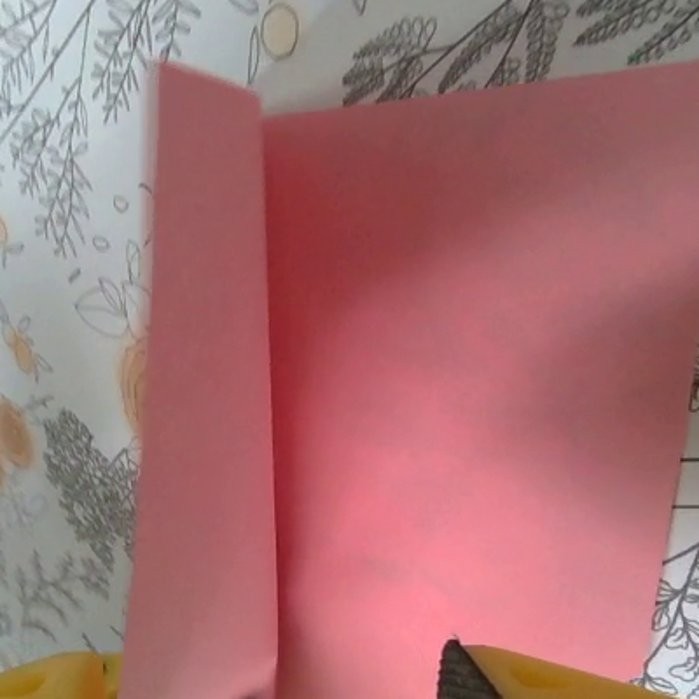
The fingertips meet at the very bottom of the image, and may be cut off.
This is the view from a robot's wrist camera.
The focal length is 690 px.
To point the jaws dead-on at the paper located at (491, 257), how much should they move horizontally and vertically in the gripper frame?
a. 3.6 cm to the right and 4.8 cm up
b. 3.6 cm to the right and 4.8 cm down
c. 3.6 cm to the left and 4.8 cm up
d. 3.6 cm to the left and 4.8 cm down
a
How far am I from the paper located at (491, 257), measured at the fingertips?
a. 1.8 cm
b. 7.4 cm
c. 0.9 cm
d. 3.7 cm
b
